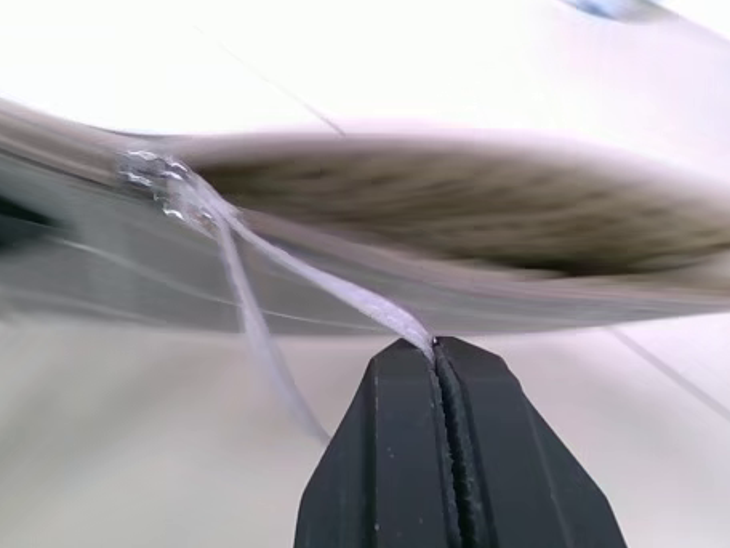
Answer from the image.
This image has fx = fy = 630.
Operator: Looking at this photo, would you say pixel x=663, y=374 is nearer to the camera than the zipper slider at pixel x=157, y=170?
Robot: no
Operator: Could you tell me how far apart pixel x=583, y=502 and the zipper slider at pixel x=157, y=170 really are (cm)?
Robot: Around 7.6 cm.
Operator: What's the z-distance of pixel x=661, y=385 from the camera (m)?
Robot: Roughly 0.272 m from the viewpoint.
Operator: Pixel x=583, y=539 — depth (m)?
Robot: Close to 0.059 m.
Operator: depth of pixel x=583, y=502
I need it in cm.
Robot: It's 6.3 cm away.
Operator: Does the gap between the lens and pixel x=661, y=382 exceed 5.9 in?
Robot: yes
